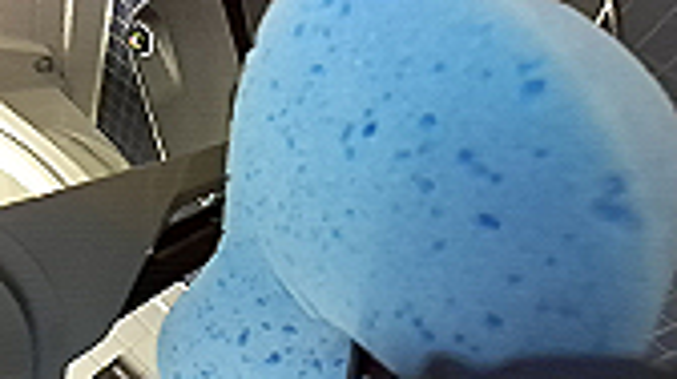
Which one is more distant from the lens: the point at x=207, y=46 or the point at x=42, y=118?
Answer:
point at x=42, y=118
So how far away from us is the point at x=151, y=211 in this picture, in centimeters? Digits only.
Answer:
18.6
distance camera the point at x=130, y=118
(in centimeters) Digits only.
Answer:
101.0
Of the point at x=199, y=18 and the point at x=155, y=215, which has the smaller depth?
Answer:
point at x=155, y=215
How far off is the point at x=102, y=276 from whoever took this picture, in centimeters? Digits only.
Answer:
15.8
If you stretched a string from the point at x=102, y=276 straight to the point at x=199, y=18, how long would it be, in centimeters? Digits only.
Answer:
48.7
